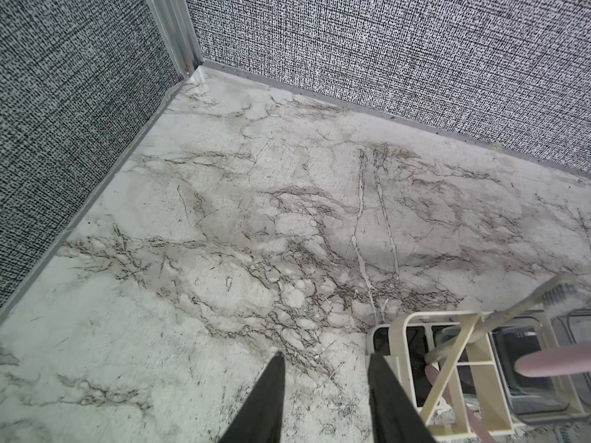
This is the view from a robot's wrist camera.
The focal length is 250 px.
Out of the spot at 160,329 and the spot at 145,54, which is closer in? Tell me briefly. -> The spot at 160,329, it seems.
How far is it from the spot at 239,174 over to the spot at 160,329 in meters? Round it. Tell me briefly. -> approx 0.21 metres
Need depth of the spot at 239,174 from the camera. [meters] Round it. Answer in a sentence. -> I'd estimate 0.38 metres.
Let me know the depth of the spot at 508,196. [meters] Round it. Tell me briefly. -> 0.37 metres, roughly.
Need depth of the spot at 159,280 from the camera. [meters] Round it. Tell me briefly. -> Depth: 0.31 metres.
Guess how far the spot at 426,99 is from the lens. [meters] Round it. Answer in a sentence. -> I'd estimate 0.43 metres.
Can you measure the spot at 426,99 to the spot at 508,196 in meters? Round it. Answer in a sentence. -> I'd say 0.21 metres.
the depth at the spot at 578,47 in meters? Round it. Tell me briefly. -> Somewhere near 0.31 metres.
